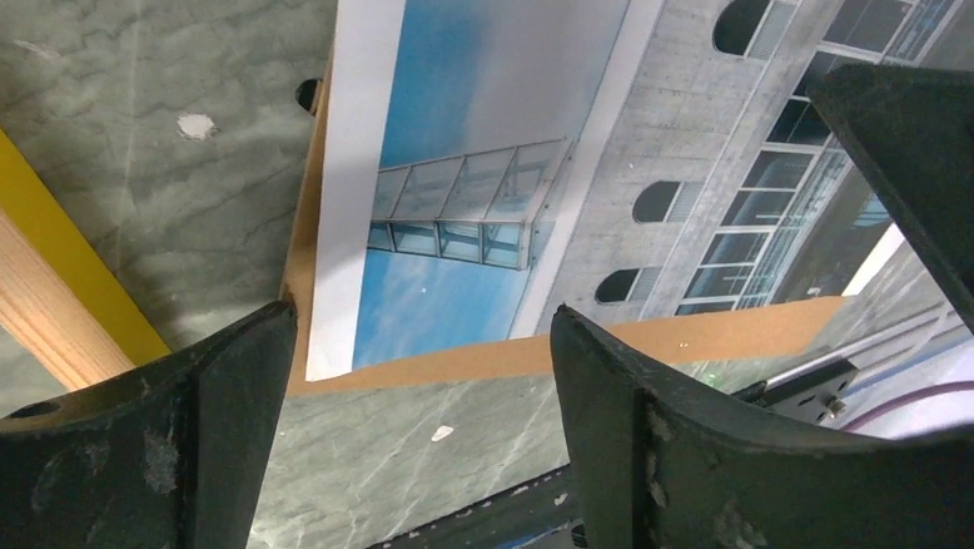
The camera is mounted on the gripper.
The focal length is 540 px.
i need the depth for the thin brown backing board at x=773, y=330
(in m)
0.289 m
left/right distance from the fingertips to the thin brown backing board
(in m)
0.184 m right
